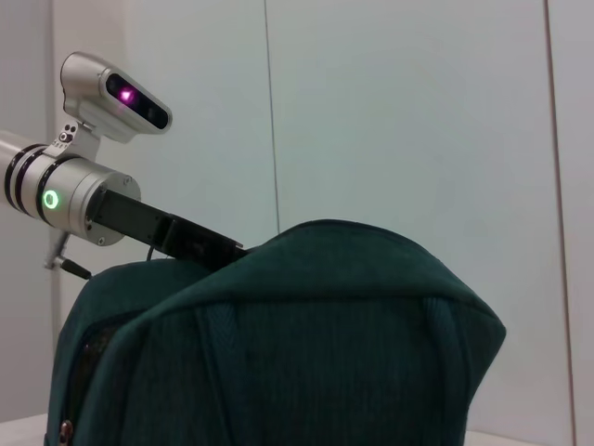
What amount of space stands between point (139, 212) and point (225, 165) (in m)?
0.447

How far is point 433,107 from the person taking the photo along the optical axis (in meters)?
0.592

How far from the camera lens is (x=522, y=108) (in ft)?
1.741

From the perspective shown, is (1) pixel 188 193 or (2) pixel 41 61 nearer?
(1) pixel 188 193

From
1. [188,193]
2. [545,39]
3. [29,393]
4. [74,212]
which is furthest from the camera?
[29,393]

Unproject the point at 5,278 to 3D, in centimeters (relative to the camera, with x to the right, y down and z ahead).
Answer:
(-63.1, 11.3, 120.2)

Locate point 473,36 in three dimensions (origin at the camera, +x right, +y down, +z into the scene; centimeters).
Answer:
(16.9, -18.6, 56.0)

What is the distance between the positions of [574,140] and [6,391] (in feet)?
3.856

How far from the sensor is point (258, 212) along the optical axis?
2.563 feet

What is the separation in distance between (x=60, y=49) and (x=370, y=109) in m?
0.877

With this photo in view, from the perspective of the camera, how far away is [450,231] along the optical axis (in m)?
0.583

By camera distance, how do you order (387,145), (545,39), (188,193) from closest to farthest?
1. (545,39)
2. (387,145)
3. (188,193)

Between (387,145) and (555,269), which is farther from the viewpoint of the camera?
(387,145)

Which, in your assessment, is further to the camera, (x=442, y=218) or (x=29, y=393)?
(x=29, y=393)

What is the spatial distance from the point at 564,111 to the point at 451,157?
0.373 ft

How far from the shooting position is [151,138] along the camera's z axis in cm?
96.6

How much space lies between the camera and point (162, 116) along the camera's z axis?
0.459 meters

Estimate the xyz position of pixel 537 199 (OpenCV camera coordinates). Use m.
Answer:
(0.217, -0.024, 0.524)

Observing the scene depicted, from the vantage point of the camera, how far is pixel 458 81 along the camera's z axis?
0.572m

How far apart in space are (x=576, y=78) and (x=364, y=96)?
0.230 m

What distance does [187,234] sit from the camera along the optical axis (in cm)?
37.2

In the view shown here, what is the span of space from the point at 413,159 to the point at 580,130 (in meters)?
0.167

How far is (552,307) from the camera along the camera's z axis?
519 mm
